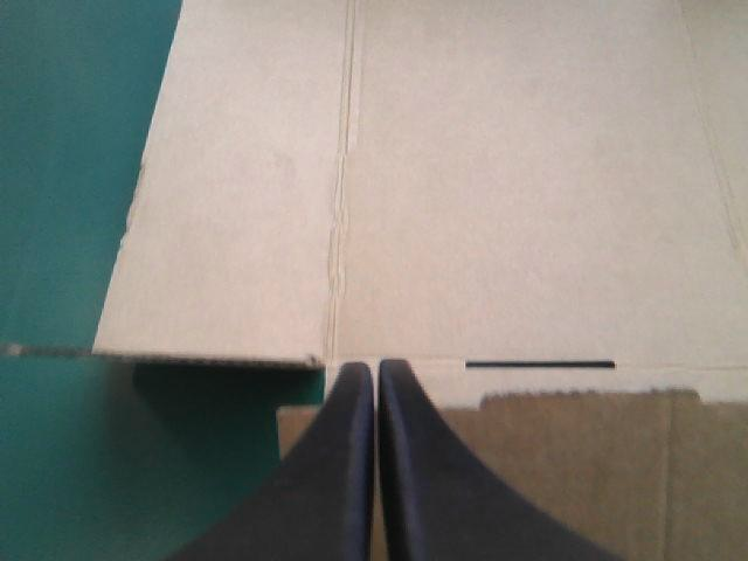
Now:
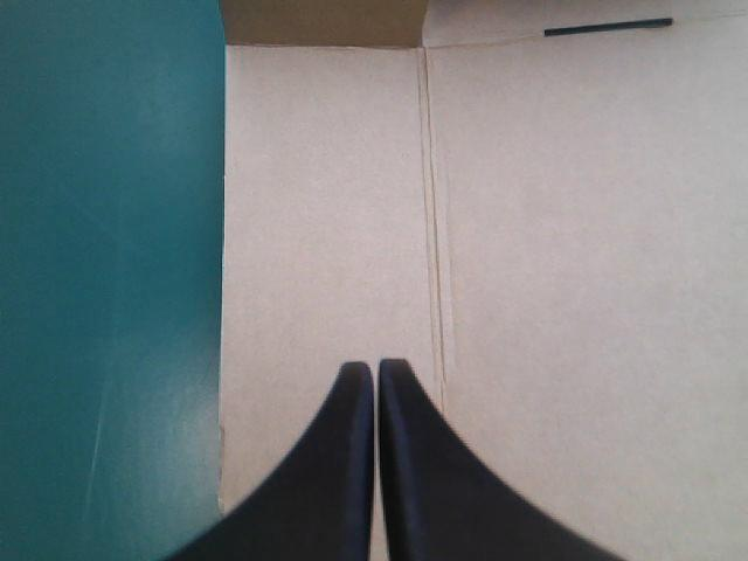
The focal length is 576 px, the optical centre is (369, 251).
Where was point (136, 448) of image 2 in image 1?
[34, 360]
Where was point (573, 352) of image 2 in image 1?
[470, 219]
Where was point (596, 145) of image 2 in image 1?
[462, 77]
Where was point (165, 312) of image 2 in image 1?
[75, 234]
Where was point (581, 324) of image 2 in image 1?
[473, 197]
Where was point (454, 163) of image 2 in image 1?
[347, 97]
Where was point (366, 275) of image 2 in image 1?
[276, 184]
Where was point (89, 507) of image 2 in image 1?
out of view
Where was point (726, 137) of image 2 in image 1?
[560, 63]
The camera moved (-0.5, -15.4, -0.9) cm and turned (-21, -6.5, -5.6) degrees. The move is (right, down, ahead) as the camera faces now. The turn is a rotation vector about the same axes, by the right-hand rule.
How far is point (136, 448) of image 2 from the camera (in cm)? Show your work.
Same point in image 1: (34, 360)
Lens distortion: small
Without the rotation = (34, 360) rotated by (21, 6.5, 5.6) degrees = (116, 118)
Parallax in y = 118 - 448 = -330 px
Pixels from centre = 118 - 251 = -133 px
Depth = (focal length · move down - pixels from centre · move ahead) / parallax = (576 · (-15.4) - (-133) · (-0.9)) / (-330) = (-8870.4 - 119.7) / (-330) = -8990.1 / (-330) = 27.2 cm
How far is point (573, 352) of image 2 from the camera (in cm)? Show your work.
Same point in image 1: (470, 219)
Lens distortion: small
Without the rotation = (470, 219) rotated by (21, 6.5, 5.6) degrees = (567, 3)
Parallax in y = 3 - 352 = -349 px
Pixels from centre = 3 - 251 = -248 px
Depth = (focal length · move down - pixels from centre · move ahead) / parallax = (576 · (-15.4) - (-248) · (-0.9)) / (-349) = (-8870.4 - 223.2) / (-349) = -9093.6 / (-349) = 26.1 cm
